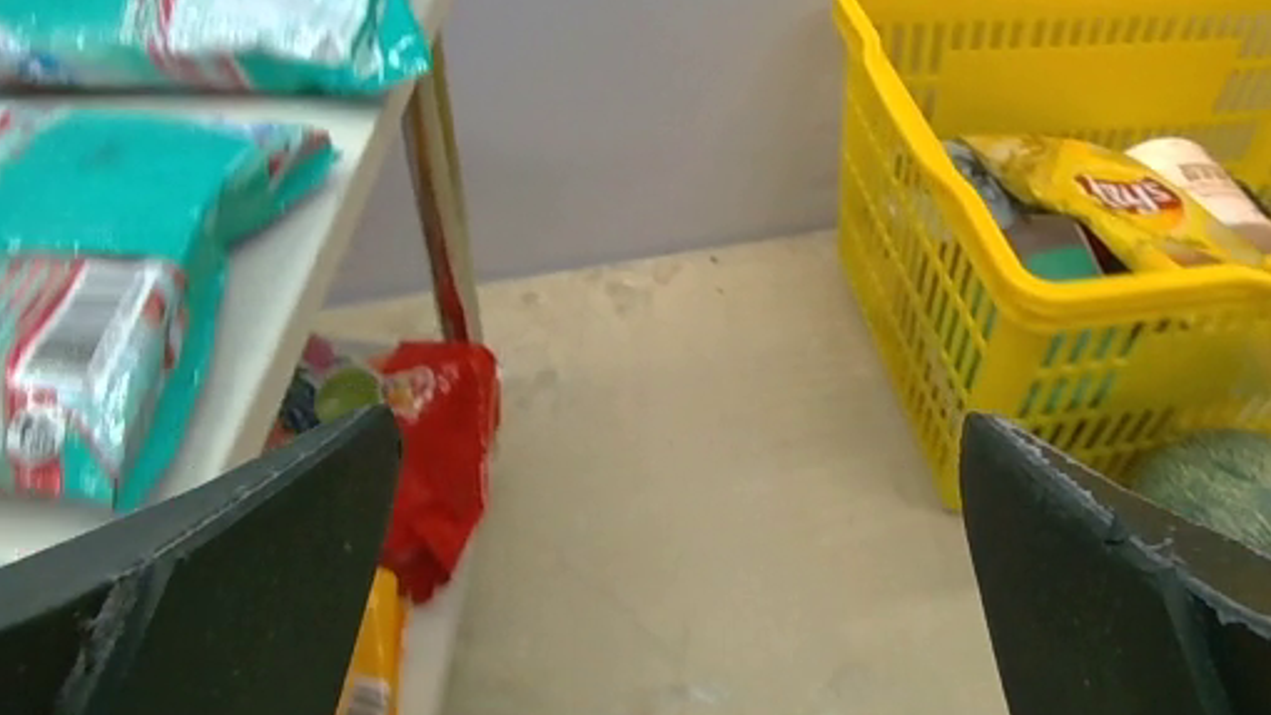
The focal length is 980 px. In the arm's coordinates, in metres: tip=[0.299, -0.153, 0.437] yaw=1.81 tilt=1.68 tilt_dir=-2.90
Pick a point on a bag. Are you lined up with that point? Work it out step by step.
Bag: pixel (73, 225)
Spot straight below the gripper: below the image
Offset right in the image ≈ -0.148 m
Offset up in the image ≈ 0.092 m
Image right, in the arm's axes = (cos(yaw), sin(yaw)) = (cos(1.81), sin(1.81)) = (-0.237, 0.972)
Image up, in the arm's axes = (-sin(yaw), cos(yaw)) = (-0.972, -0.237)
Move = offset right × image right + offset up × image up = -0.148 × (-0.237, 0.972) + 0.092 × (-0.972, -0.237) = (-0.054, -0.166) m
New position = tip + move = (0.299, -0.153) + (-0.054, -0.166) = (0.245, -0.319) m
Length of the move = √((-0.054)² + (-0.166)²) = 0.175 m
Lined up (within 0.02 m)? 0.175 ≥ 0.02, so no
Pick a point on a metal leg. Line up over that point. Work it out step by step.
Metal leg: pixel (427, 120)
Spot straight below the gripper: below the image
Offset right in the image ≈ -0.122 m
Offset up in the image ≈ 0.299 m
Image right, in the arm's axes = (cos(yaw), sin(yaw)) = (cos(1.81), sin(1.81)) = (-0.237, 0.972)
Image up, in the arm's axes = (-sin(yaw), cos(yaw)) = (-0.972, -0.237)
Move = offset right × image right + offset up × image up = -0.122 × (-0.237, 0.972) + 0.299 × (-0.972, -0.237) = (-0.262, -0.189) m
New position = tip + move = (0.299, -0.153) + (-0.262, -0.189) = (0.037, -0.342) m
Length of the move = √((-0.262)² + (-0.189)²) = 0.323 m
Lined up to begin with (within 0.02 m)? 0.323 ≥ 0.02, so no
